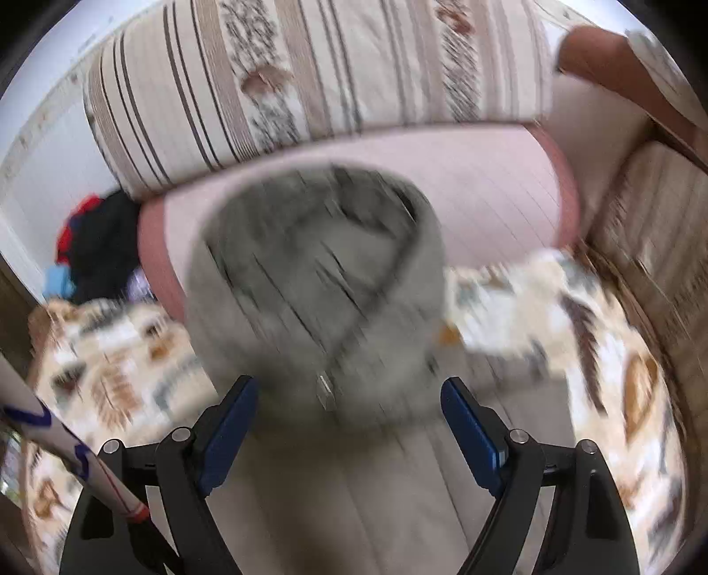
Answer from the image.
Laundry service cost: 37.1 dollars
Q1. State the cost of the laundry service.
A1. The laundry service costs 37.1 dollars.

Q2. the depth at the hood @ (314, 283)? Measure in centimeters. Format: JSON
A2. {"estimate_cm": 30.5}

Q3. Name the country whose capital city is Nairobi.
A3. Nairobi is the capital of Kenya.

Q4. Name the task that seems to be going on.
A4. Handling or folding a jacket

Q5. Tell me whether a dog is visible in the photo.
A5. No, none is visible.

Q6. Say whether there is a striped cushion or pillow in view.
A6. Yes, there is.

